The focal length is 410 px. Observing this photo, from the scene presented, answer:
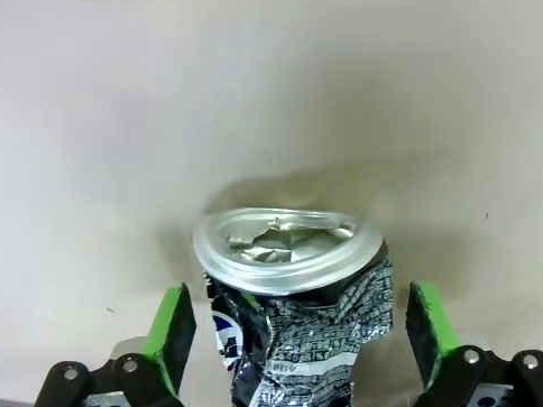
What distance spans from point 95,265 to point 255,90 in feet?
0.34

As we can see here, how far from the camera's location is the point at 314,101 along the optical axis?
0.13 metres

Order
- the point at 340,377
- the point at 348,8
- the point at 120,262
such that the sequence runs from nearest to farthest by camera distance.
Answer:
the point at 348,8
the point at 340,377
the point at 120,262

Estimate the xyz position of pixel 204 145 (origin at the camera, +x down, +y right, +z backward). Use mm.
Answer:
(-20, -23, -140)

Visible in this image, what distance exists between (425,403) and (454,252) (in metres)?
0.09

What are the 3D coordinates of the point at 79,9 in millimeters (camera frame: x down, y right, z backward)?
(-66, -68, -120)

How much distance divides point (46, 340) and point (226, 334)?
124 mm

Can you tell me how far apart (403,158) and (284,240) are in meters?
0.05

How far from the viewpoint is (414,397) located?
194 mm

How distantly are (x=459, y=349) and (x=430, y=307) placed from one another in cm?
3.0

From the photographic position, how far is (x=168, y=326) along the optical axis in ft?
0.38

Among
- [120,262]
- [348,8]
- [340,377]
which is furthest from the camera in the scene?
[120,262]

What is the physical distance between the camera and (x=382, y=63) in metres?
0.12

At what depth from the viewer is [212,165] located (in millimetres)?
143

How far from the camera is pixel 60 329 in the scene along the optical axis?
7.43 inches

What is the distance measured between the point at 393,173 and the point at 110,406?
0.12 metres

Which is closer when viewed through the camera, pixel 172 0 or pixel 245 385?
pixel 172 0

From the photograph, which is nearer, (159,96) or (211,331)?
(159,96)

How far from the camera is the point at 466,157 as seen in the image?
13.5 centimetres

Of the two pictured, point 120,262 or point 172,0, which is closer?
point 172,0

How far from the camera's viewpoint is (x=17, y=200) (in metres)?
0.16

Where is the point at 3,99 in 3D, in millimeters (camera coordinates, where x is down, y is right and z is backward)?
(-40, -108, -136)

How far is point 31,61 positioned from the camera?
128 millimetres
